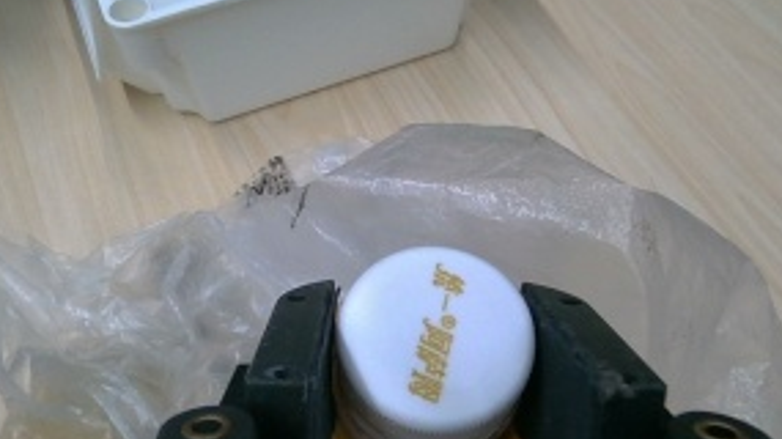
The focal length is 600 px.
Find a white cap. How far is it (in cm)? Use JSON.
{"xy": [434, 327], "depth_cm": 7.1}
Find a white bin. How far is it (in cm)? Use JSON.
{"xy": [229, 31], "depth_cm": 25.9}
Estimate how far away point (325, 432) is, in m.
0.08
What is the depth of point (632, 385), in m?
0.07
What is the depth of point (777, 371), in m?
0.17
